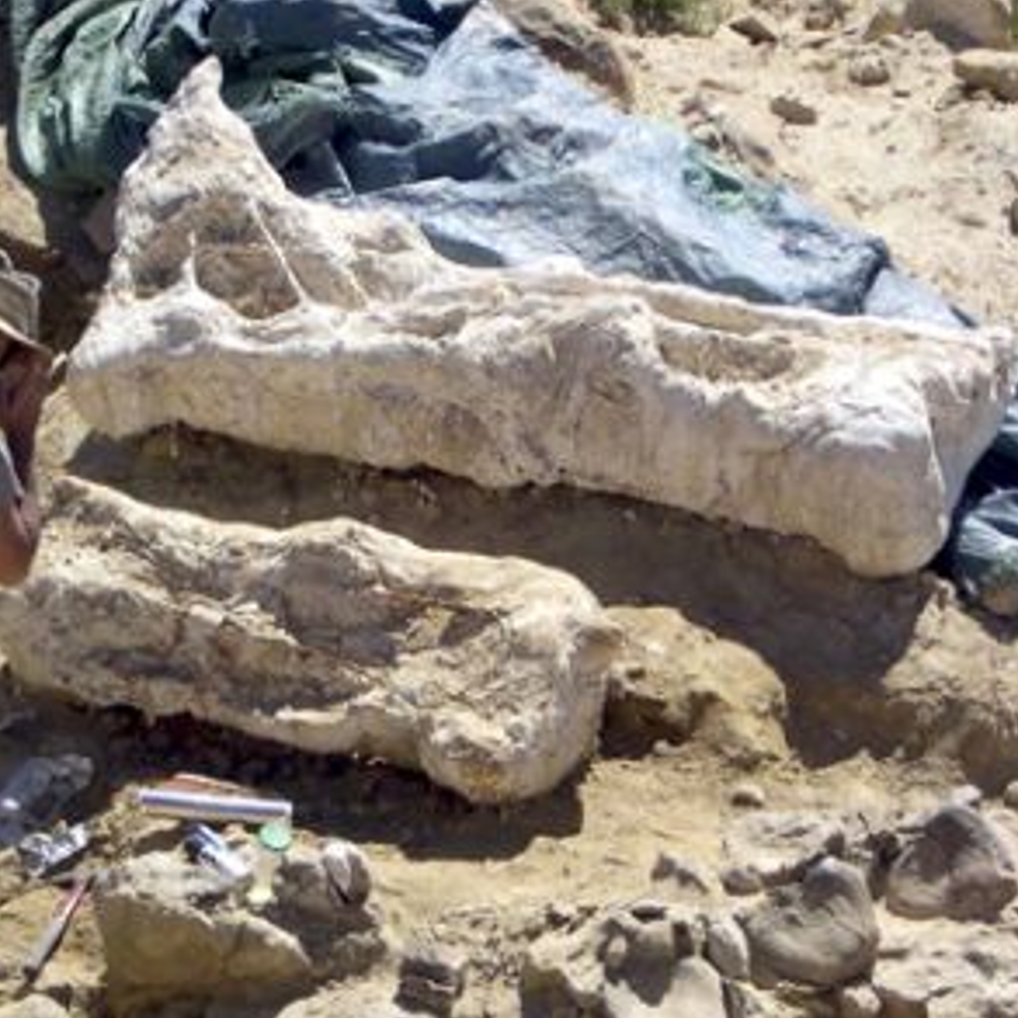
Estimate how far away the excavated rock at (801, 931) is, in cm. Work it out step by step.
Opposite edges: (739, 921), (878, 921)
Physical size across the line of sight ≈ 29.7 cm
Apparent size = 878 − 739 = 139 px
Focal length ≈ 2670 px
Distance from the camera = focal length × physical size / apparent size = 2670 × 29.7 / 139 = 570.5 cm
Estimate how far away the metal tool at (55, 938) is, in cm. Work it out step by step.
Opposite edges: (90, 872), (23, 991)
Physical size across the line of sight ≈ 31.7 cm
Apparent size = √((90 − 23)² + (991 − 872)²) = 137 px
Distance from the camera = focal length × physical size / apparent size = 2670 × 31.7 / 137 = 617.8 cm
